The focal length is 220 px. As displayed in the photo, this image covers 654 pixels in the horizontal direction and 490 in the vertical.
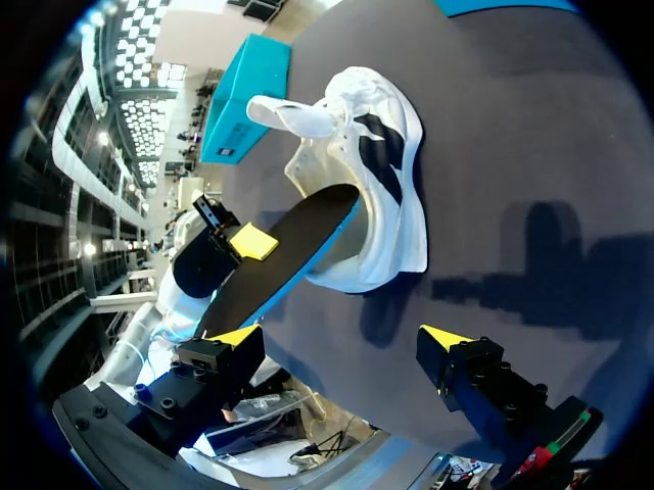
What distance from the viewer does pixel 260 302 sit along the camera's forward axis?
0.401ft

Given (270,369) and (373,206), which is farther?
(270,369)

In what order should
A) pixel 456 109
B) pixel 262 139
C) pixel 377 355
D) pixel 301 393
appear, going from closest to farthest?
pixel 456 109, pixel 377 355, pixel 262 139, pixel 301 393

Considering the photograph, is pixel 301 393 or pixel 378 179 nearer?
pixel 378 179

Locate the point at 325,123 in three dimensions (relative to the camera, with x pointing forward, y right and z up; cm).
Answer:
(15.8, -1.3, 10.8)

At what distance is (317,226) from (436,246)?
13.2 cm

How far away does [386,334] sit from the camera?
0.874 ft

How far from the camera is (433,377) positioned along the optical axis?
3.15 inches

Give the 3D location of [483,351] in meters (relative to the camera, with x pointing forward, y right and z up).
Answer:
(0.061, 0.053, -0.038)

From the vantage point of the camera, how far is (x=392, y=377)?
261 millimetres

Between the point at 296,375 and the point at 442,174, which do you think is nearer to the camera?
the point at 442,174

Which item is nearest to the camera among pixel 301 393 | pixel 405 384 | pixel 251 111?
pixel 251 111

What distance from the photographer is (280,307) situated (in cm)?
47.5

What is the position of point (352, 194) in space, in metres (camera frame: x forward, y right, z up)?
(0.178, 0.009, 0.048)

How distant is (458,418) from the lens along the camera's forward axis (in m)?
0.184

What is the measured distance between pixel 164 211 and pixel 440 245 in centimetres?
837.3

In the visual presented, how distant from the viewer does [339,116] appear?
0.564 ft

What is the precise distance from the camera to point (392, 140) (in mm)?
189

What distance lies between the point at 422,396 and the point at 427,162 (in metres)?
0.295

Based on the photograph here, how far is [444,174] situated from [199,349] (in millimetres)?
244

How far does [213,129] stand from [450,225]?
31.71 inches

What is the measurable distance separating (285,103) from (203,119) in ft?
28.730

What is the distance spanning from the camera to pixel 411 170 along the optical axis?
21.6 cm
